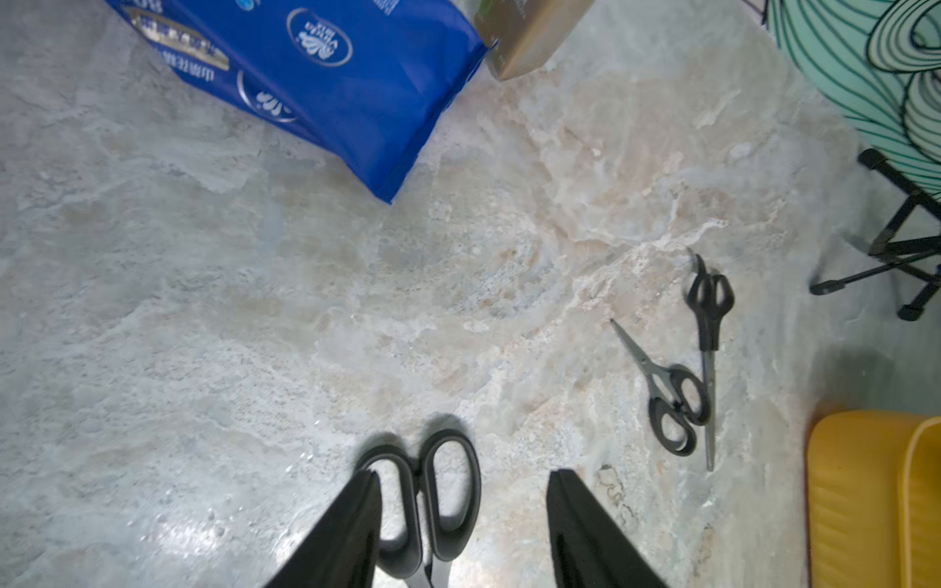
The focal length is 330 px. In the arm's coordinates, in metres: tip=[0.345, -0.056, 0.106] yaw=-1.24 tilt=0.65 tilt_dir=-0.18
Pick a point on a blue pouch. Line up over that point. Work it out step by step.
Blue pouch: at (351, 72)
Spot straight below the gripper: (403, 410)
Error right in the picture ≈ -0.032 m
Error up in the picture ≈ 0.158 m
Picture right, in the arm's axes = (cos(yaw), sin(yaw)) = (cos(-1.24), sin(-1.24)) = (0.325, -0.946)
Picture up, in the arm's axes = (-sin(yaw), cos(yaw)) = (0.946, 0.325)
Move = error right × picture right + error up × picture up = -0.032 × (0.325, -0.946) + 0.158 × (0.946, 0.325) = (0.139, 0.082) m
Goal = tip + move = (0.345, -0.056) + (0.139, 0.082) = (0.484, 0.026) m
Distance to move = √(0.139² + 0.082²) = 0.161 m
Lined up before moving (within 0.02 m)? 0.161 ≥ 0.02, so no
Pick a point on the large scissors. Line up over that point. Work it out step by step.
Large scissors: at (400, 560)
Spot straight below the gripper: (403, 410)
Error right in the picture ≈ -0.001 m
Error up in the picture ≈ -0.076 m
Picture right, in the arm's axes = (cos(yaw), sin(yaw)) = (cos(-1.24), sin(-1.24)) = (0.325, -0.946)
Picture up, in the arm's axes = (-sin(yaw), cos(yaw)) = (0.946, 0.325)
Move = error right × picture right + error up × picture up = -0.001 × (0.325, -0.946) + (-0.076) × (0.946, 0.325) = (-0.072, -0.024) m
Goal = tip + move = (0.345, -0.056) + (-0.072, -0.024) = (0.273, -0.080) m
Distance to move = √((-0.072)² + (-0.024)²) = 0.076 m
Lined up before moving (within 0.02 m)? 0.076 ≥ 0.02, so no
